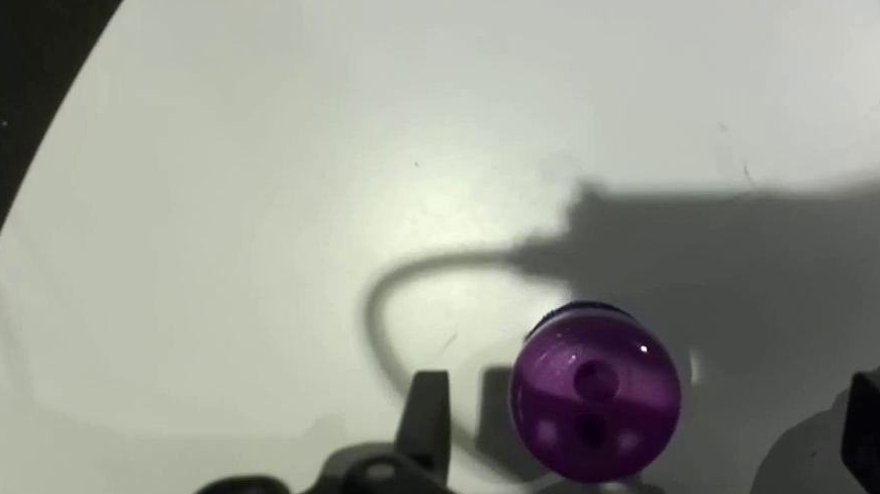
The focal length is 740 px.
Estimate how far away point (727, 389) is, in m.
0.246
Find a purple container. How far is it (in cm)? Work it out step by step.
Location: (594, 375)
Edges: (527, 338), (660, 453)
Size in the image = sqrt((660 - 527)^2 + (453 - 338)^2) = 176 px
True size ≈ 4.6 cm
Distance from the camera = focal length * true size / size in the image = 740 * 4.6 / 176 = 19.3 cm
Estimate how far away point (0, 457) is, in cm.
27.1
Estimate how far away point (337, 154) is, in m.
0.254
